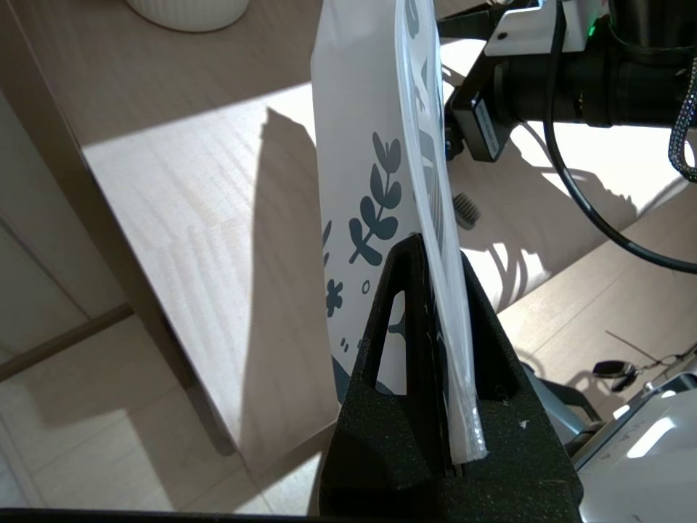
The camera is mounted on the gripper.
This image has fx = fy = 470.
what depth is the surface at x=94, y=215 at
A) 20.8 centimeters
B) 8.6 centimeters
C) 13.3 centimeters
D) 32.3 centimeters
D
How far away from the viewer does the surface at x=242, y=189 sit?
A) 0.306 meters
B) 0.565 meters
A
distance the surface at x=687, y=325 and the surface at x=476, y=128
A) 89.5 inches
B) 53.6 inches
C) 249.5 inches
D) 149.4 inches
B
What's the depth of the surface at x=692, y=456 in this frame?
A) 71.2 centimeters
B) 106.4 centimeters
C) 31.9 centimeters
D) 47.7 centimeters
C
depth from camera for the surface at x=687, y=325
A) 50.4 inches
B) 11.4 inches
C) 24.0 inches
A
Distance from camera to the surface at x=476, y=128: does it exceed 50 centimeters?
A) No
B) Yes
A
